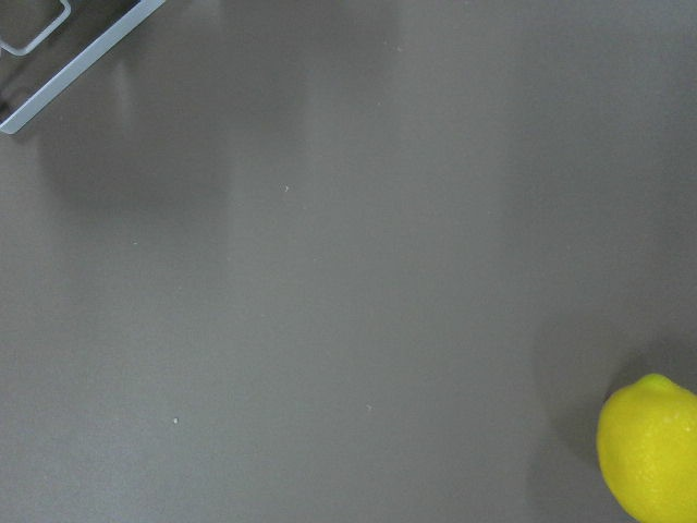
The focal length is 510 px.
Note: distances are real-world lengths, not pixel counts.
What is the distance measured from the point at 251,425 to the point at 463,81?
259 mm

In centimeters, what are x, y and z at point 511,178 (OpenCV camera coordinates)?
(10.3, -5.5, 32.2)

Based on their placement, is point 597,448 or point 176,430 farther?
point 176,430

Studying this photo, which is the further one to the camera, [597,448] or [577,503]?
[577,503]

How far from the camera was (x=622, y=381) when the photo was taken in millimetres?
327

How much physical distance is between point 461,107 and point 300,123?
102 mm

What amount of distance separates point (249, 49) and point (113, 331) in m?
0.201

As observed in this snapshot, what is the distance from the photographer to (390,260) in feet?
1.066

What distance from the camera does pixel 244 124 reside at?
0.322 metres

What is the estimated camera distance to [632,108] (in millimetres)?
319

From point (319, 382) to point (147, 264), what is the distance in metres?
0.135

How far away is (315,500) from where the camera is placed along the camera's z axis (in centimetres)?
33.2

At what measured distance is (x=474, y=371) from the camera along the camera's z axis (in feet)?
1.075

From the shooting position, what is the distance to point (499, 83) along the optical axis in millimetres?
319

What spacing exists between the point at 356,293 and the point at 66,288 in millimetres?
187

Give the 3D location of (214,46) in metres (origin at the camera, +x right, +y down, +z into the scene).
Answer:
(-0.085, -0.138, 0.320)

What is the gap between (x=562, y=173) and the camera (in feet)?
1.055

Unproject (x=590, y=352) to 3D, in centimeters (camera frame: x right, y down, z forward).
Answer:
(15.6, 5.7, 32.6)

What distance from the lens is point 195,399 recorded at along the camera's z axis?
0.330 metres

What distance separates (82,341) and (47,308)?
0.031 m
